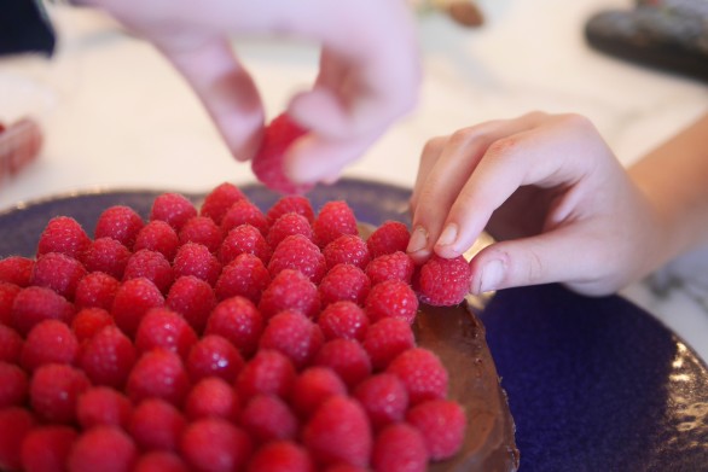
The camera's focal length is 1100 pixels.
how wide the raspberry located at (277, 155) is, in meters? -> approx. 0.018 meters
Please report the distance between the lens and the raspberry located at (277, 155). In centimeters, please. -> approx. 31.0 centimeters
